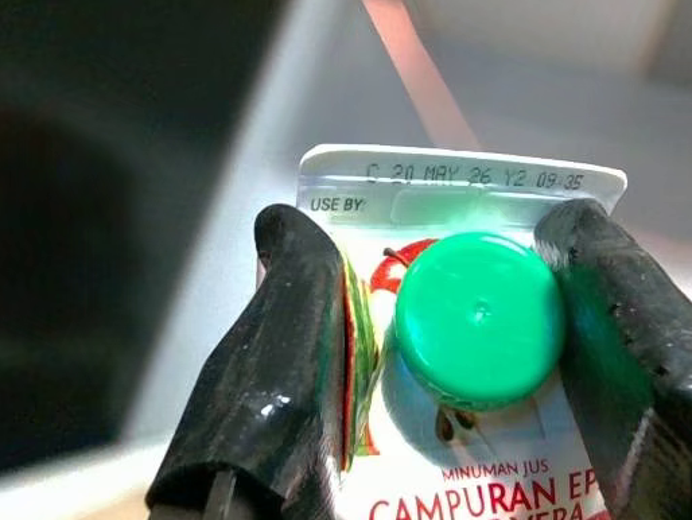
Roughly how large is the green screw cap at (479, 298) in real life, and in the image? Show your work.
True size ≈ 2.7 cm
Opposite edges: (479, 233), (479, 410)
Apparent size = 410 − 233 = 177 px
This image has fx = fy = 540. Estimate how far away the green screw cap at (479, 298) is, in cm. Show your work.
Distance from the camera = focal length × true size ÷ apparent size = 540 × 2.7 ÷ 177 = 8.2 cm
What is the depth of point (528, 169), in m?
0.103
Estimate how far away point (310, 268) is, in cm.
7.6
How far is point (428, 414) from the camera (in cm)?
8.7
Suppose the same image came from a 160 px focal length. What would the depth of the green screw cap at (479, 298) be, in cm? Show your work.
Distance from the camera = focal length × true size ÷ apparent size = 160 × 2.7 ÷ 177 = 2.4 cm
